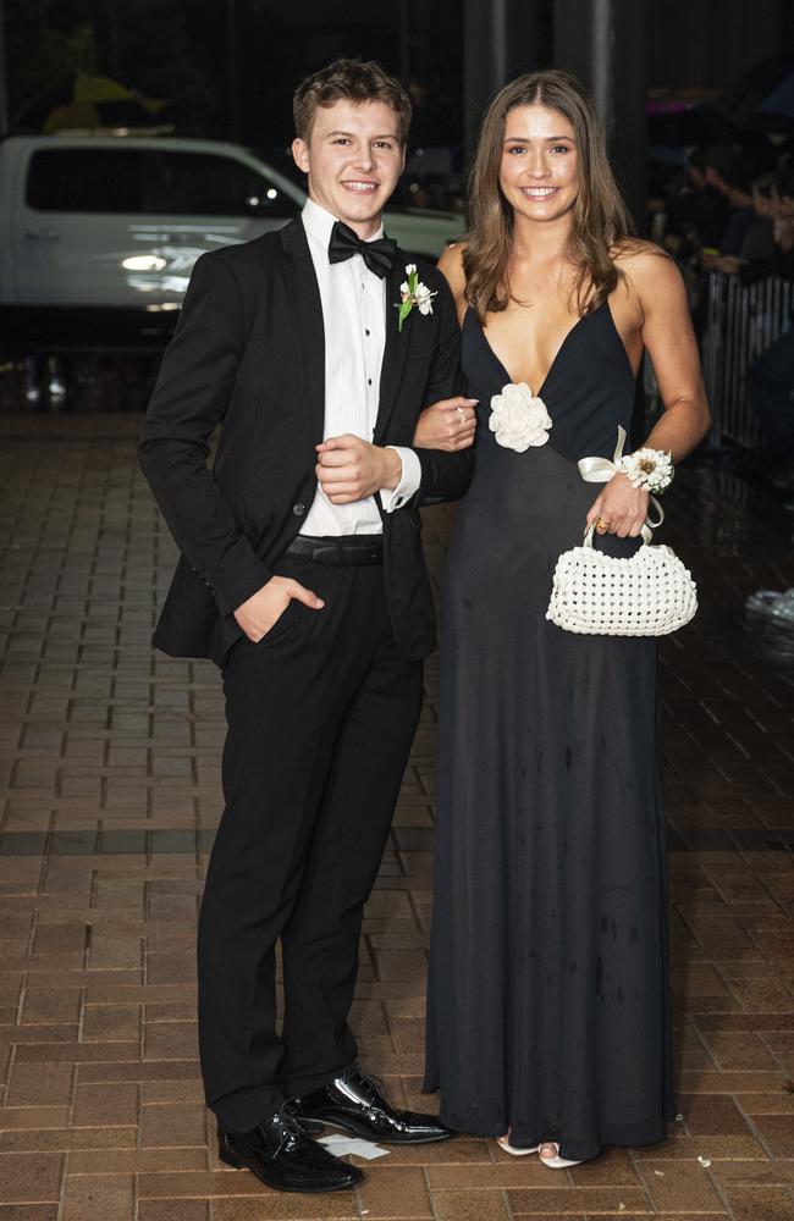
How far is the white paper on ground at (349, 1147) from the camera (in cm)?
403.1
